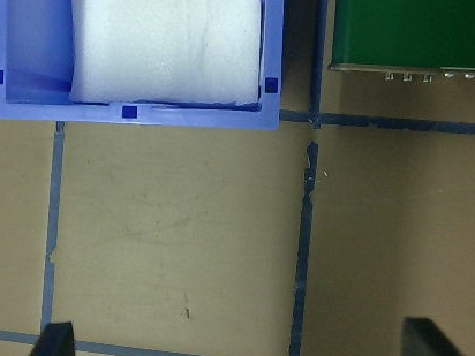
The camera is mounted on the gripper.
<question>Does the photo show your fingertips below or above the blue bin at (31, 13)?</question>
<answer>below</answer>
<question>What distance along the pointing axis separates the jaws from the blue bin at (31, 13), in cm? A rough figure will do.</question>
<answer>about 26 cm</answer>
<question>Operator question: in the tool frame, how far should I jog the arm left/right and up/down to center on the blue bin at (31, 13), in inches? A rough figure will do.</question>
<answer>5 in left, 5 in up</answer>
